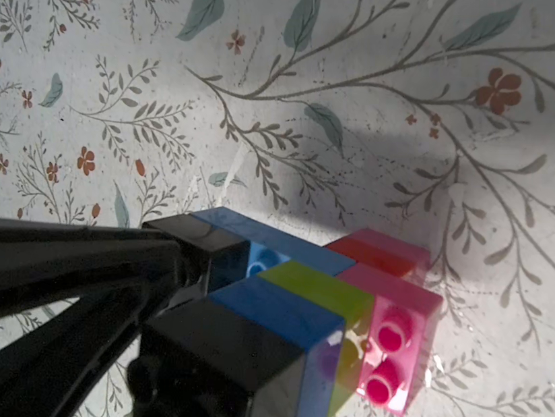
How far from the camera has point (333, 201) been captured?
203 mm

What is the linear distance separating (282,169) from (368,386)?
0.358ft

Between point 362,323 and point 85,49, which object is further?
point 85,49

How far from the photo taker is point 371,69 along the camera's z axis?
0.184m

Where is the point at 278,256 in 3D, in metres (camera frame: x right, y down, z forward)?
(0.001, 0.014, 0.151)

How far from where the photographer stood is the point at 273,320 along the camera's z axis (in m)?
0.111

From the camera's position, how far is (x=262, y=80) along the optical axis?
0.712 ft

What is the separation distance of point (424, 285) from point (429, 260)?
0.010 meters

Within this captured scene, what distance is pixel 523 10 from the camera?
0.486 feet

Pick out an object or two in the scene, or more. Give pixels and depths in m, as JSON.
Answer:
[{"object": "lime green brick", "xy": [314, 287], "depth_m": 0.130}]

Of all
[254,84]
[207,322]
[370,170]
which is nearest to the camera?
[207,322]

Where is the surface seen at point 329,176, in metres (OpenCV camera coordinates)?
(0.025, -0.014, 0.202)

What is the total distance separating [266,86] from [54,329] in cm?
12.9

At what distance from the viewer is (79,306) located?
139 mm

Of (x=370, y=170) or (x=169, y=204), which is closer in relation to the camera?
(x=370, y=170)

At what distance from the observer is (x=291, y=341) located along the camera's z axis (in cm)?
10.4

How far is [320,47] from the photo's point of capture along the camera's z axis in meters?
0.197

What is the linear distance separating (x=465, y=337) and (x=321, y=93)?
4.49 inches
